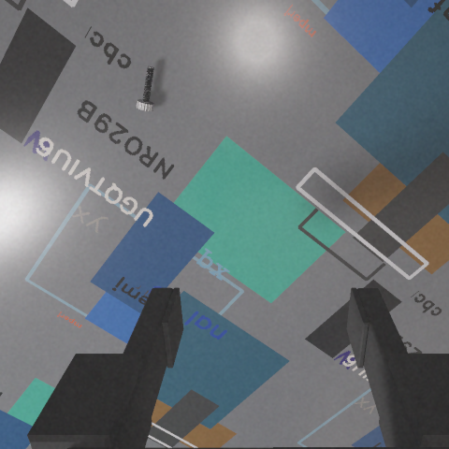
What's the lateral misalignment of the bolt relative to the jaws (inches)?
The side offset from the fingertips to the bolt works out to 2.0 in to the left.
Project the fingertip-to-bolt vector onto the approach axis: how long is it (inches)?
For the fingertips to be even with the bolt, the arm must advance 1.9 in.
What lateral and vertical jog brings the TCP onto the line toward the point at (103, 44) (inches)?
You point straight at the point at (103, 44) after moving 2.7 in to the left and 3.7 in up.
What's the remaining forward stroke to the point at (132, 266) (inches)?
Moving straight along its axis, the tool tip reaches the level of the point at (132, 266) after 2.2 in.
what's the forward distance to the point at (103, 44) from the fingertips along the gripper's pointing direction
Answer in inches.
Along the gripper's pointing direction, the point at (103, 44) lies ahead of the fingertips by 2.1 in.
